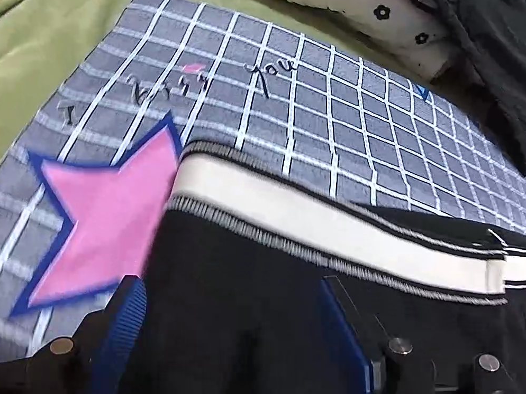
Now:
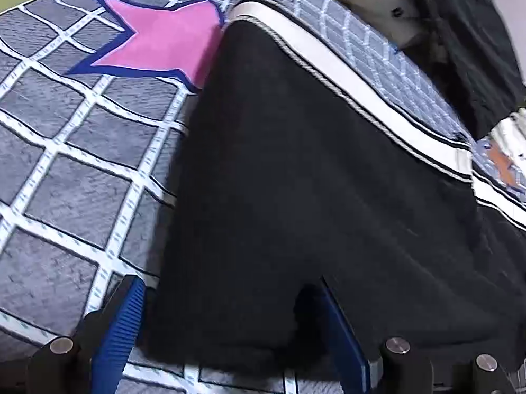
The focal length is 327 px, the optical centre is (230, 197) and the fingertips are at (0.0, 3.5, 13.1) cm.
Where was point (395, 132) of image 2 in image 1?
[401, 275]
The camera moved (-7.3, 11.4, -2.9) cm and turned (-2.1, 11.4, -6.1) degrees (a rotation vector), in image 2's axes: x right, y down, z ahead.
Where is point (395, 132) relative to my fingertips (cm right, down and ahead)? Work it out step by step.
Same point in image 1: (401, 275)
Lens distortion: too large to triangulate
Depth ~ 24.8 cm
Right of the camera ~ 14.0 cm
Down from the camera ~ -5.6 cm
From the fingertips = (right, down, depth) - fingertips = (14.0, -5.6, 24.8) - (0.0, 3.5, 13.1) = (14.0, -9.1, 11.7) cm
Between the fingers? no
